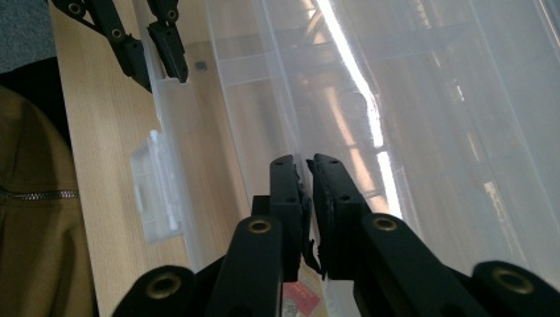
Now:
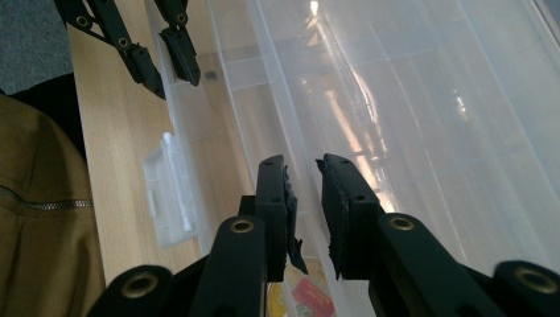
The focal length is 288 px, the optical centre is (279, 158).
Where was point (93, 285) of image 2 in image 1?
[79, 276]
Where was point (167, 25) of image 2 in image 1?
[155, 19]
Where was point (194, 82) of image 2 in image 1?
[182, 80]
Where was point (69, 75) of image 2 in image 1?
[53, 59]
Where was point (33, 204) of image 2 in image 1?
[17, 193]
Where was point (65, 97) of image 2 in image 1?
[49, 81]
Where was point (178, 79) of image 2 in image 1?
[166, 76]
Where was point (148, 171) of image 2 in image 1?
[135, 164]
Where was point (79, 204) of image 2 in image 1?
[65, 194]
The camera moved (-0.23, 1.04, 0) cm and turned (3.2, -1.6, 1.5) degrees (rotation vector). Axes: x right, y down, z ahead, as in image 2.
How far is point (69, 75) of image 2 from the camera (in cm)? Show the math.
In image 1: (53, 59)
Lens distortion: small
Without the rotation = (53, 59) rotated by (-3.2, 1.6, -1.5) degrees = (67, 84)
Shift in y = 84 - 75 = 9 px, too small to triangulate
Depth by eye ≈ 37.5 cm
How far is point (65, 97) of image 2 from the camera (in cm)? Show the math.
In image 1: (49, 81)
Lens distortion: small
Without the rotation = (49, 81) rotated by (-3.2, 1.6, -1.5) degrees = (63, 105)
Shift in y = 105 - 97 = 8 px, too small to triangulate
Depth by eye ≈ 35.4 cm
